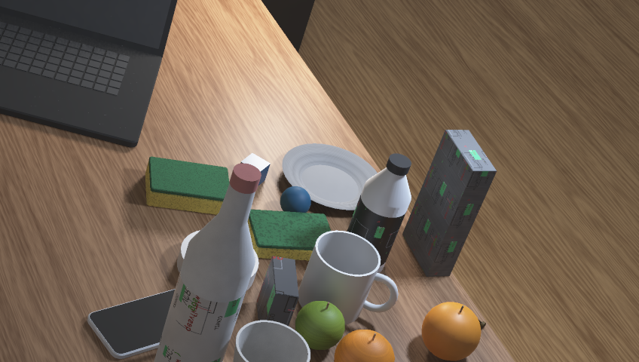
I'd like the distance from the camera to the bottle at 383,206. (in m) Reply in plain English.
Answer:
Roughly 1.73 meters from the viewpoint.
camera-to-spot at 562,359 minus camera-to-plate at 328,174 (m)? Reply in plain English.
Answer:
About 0.98 meters further away.
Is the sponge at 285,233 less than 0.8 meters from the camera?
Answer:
No.
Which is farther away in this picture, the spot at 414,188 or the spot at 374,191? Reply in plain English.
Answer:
The spot at 414,188 is further.
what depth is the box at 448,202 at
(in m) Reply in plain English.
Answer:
The camera is 1.78 meters from the box at 448,202.
